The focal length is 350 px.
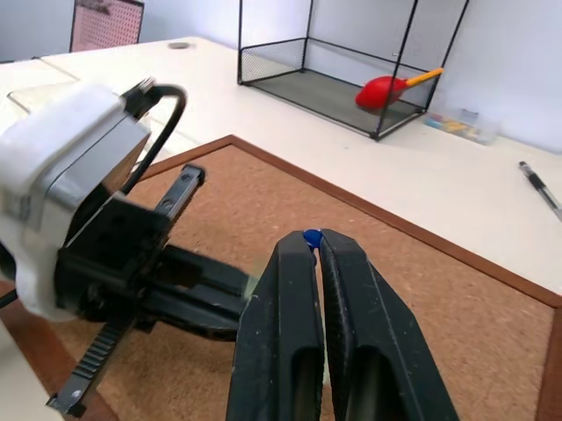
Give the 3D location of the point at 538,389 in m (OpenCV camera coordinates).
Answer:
(0.159, 0.109, 0.208)

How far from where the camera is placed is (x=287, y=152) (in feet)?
1.437

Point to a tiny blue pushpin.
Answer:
(312, 235)

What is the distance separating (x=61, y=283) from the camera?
0.140 meters

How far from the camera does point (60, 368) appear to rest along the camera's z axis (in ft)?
0.627

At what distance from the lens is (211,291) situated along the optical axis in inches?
6.08

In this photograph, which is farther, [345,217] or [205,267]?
[345,217]

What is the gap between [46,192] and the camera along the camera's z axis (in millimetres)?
100

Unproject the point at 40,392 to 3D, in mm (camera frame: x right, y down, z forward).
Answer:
(-132, 100, 189)

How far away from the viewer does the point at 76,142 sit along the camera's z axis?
10.6 centimetres

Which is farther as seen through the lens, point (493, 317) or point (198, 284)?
point (493, 317)

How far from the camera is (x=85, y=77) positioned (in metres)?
0.592

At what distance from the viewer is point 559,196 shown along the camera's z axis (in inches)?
16.56

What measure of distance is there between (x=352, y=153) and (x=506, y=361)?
0.292 metres

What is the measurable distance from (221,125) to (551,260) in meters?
0.408

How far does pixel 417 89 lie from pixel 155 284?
1.891 ft

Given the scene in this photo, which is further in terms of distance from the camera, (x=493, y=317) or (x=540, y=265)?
(x=540, y=265)

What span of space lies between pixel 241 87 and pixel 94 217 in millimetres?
518
